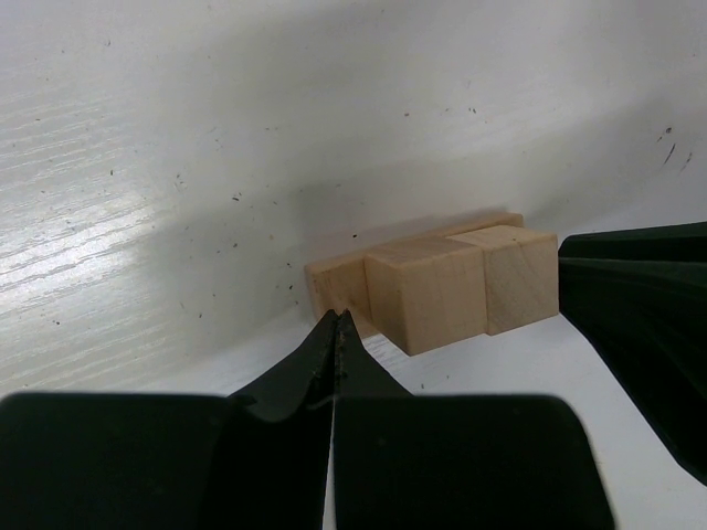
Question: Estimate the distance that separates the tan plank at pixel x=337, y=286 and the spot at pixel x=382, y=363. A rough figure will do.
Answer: 5 cm

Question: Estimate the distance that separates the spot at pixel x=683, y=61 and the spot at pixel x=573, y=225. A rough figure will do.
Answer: 10 cm

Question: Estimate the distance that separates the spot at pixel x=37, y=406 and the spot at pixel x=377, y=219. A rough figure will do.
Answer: 14 cm

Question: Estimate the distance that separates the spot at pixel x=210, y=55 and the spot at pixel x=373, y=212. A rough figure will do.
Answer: 8 cm

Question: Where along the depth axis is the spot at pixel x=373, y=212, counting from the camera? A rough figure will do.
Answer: 17 cm

